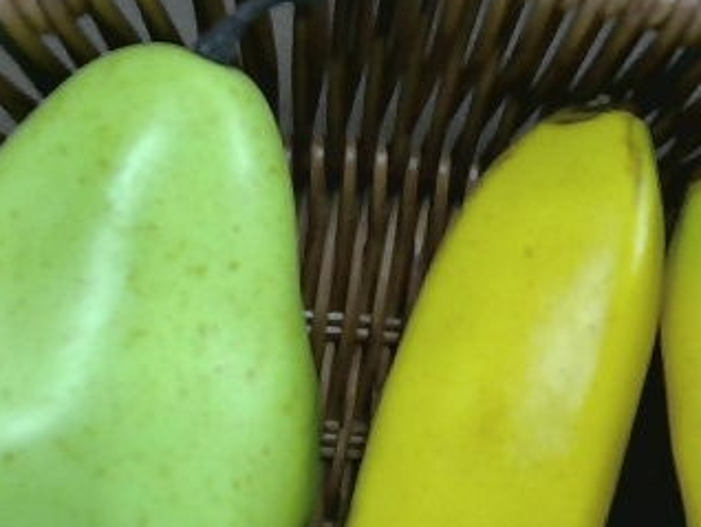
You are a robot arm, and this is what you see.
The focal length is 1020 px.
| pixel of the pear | (51, 378) |
